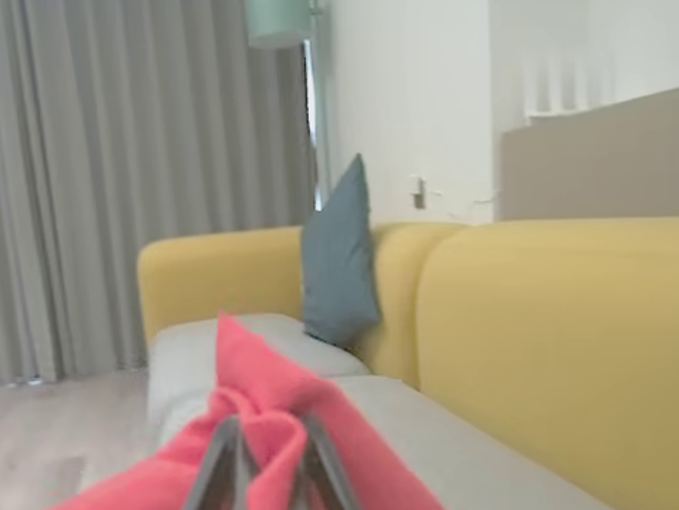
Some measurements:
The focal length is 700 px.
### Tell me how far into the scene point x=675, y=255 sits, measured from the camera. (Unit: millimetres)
Maybe 897 mm.

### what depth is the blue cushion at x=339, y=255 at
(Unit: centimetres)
Somewhere near 190.9 cm.

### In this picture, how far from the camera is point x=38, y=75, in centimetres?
The camera is 343.5 cm from point x=38, y=75.

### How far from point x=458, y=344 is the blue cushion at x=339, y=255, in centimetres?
Roughly 57.6 cm.

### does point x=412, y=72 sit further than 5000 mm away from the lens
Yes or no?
No

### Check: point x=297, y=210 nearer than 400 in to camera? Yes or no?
Yes

